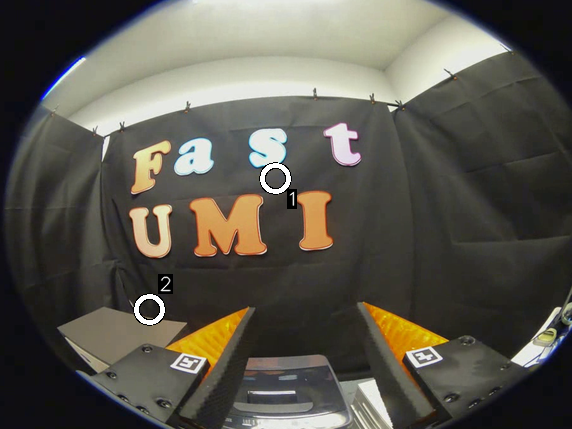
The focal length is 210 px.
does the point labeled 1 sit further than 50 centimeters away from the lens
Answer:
yes
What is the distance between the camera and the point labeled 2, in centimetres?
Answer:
101.5
